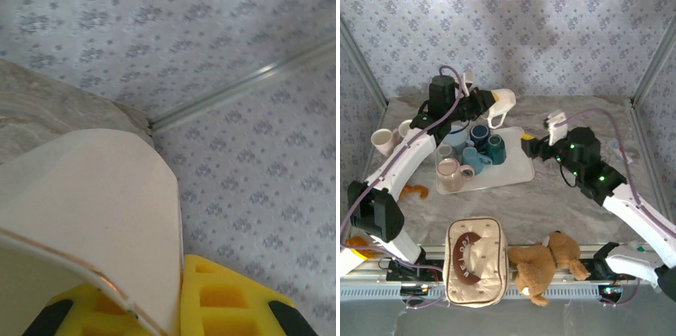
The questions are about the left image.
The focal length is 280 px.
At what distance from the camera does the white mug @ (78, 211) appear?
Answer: The white mug @ (78, 211) is at a depth of 0.064 m.
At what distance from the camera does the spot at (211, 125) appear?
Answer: The spot at (211, 125) is at a depth of 0.797 m.
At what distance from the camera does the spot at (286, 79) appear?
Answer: The spot at (286, 79) is at a depth of 0.703 m.
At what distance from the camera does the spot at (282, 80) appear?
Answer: The spot at (282, 80) is at a depth of 0.707 m.
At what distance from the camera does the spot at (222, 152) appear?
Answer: The spot at (222, 152) is at a depth of 0.777 m.
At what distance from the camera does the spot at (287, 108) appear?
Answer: The spot at (287, 108) is at a depth of 0.698 m.
